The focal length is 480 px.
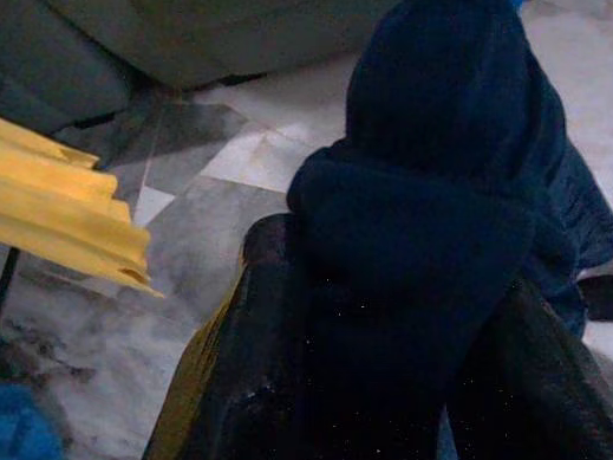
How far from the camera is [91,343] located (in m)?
0.98

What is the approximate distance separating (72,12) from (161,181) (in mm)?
350

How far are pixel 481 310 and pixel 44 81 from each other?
44.29 inches

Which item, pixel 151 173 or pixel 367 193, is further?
pixel 151 173

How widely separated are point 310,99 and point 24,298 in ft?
2.52

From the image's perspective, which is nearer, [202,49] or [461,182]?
[461,182]

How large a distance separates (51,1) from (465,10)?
968mm

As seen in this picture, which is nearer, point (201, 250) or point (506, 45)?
point (506, 45)

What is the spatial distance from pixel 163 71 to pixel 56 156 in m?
0.27

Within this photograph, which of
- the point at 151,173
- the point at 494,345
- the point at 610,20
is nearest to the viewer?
the point at 494,345

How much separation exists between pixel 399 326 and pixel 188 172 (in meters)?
0.99

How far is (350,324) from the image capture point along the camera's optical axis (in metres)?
0.07

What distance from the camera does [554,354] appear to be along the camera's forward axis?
0.06 m

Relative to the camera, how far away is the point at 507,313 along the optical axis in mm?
66

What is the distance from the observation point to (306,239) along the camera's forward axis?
0.08 meters

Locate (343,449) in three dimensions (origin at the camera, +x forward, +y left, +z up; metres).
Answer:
(0.071, -0.005, -0.033)

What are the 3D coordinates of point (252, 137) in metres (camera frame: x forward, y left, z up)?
(0.986, 0.112, 0.191)

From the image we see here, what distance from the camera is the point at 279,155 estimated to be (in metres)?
0.95

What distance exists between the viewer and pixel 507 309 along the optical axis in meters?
0.07

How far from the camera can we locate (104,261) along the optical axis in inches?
28.81

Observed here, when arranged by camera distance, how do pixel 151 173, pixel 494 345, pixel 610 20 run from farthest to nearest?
pixel 151 173 → pixel 610 20 → pixel 494 345

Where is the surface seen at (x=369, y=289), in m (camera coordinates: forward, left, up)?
(0.072, -0.010, -0.009)

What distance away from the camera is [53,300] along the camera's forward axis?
3.450 ft
